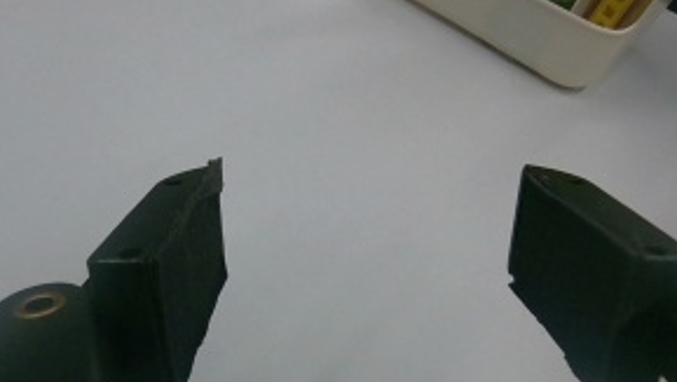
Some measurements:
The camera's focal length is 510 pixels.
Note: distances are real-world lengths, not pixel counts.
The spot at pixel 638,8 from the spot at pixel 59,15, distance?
36.1 cm
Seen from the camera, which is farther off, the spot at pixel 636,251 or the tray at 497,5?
the tray at 497,5
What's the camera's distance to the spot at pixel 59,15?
31.3 cm
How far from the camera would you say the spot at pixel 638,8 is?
33.2 cm
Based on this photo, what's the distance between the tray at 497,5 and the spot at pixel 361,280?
23.0 cm
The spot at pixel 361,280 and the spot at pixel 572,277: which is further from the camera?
the spot at pixel 361,280
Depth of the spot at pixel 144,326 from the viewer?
7.3 cm
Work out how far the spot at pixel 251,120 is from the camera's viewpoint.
27.9 cm
